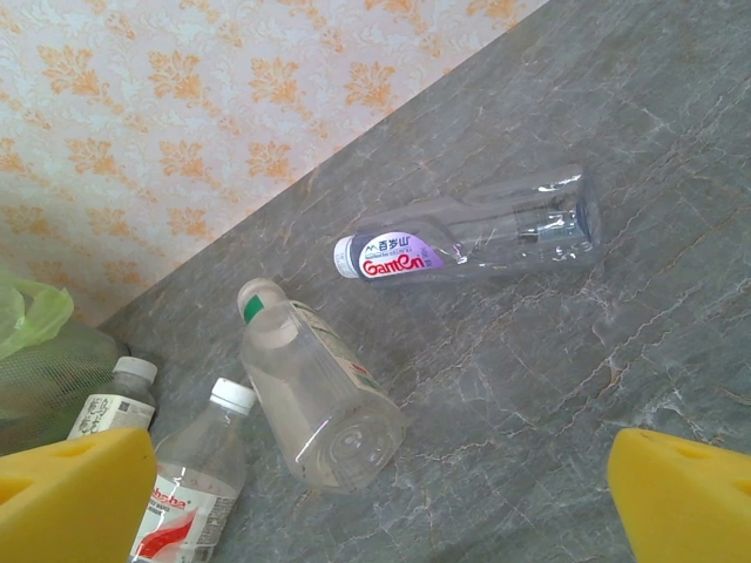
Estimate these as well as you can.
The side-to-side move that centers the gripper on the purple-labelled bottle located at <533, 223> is 0.08 m right.
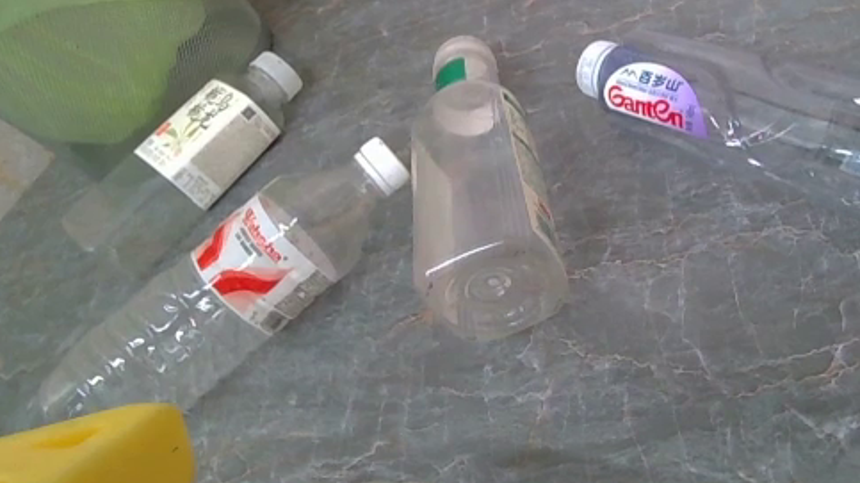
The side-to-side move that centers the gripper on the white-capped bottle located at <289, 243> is 0.13 m left.
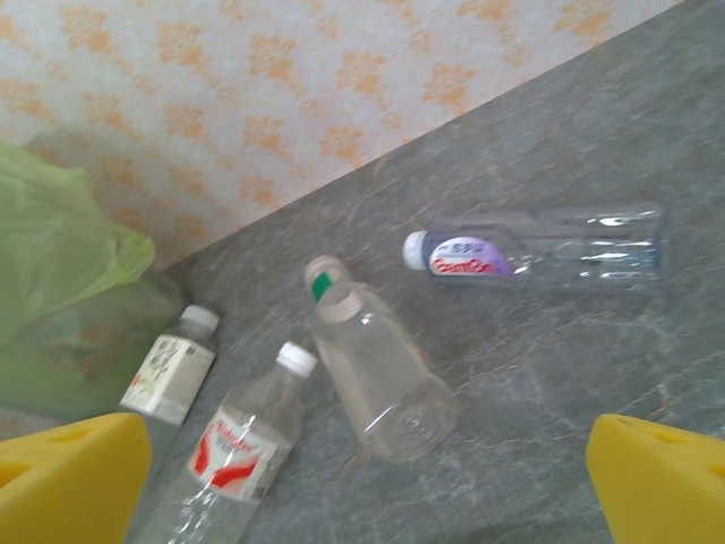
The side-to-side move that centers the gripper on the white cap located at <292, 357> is 0.06 m left.
